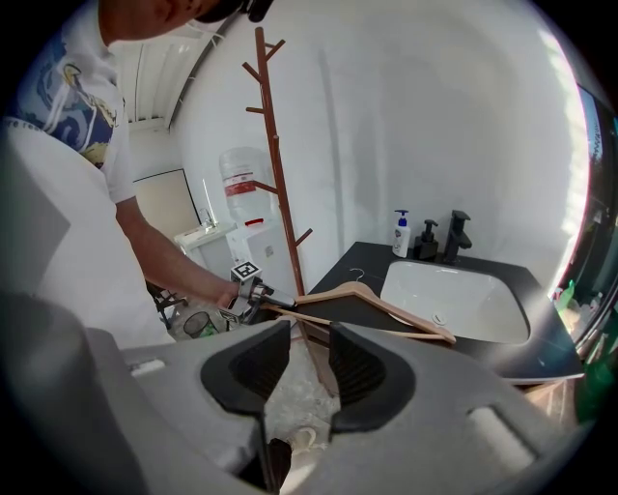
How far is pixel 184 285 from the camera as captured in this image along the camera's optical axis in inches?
10.97

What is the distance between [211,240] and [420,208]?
1491 millimetres

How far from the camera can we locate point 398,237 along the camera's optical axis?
48.7cm

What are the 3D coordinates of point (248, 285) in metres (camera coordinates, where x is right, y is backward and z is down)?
(-0.156, -0.345, 0.094)

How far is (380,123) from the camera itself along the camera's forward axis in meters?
0.420

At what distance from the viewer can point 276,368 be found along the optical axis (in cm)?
8.2

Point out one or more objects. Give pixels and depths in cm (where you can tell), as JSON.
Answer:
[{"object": "rack", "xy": [280, 175], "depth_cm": 45.9}, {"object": "hanger", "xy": [373, 307]}]

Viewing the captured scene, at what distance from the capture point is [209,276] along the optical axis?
32.2 cm

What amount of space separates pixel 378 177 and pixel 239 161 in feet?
2.256

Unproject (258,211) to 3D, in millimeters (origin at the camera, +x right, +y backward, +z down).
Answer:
(-304, -811, -217)

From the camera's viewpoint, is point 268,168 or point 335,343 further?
point 268,168

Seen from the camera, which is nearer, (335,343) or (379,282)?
(335,343)

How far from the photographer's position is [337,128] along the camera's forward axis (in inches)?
20.23

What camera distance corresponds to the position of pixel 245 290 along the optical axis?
33.4 cm

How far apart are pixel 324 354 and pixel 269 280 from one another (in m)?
0.613

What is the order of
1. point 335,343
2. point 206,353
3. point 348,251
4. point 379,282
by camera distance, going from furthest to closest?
point 348,251, point 379,282, point 335,343, point 206,353

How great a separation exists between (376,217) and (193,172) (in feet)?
7.637

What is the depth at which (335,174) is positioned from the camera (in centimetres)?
61.5
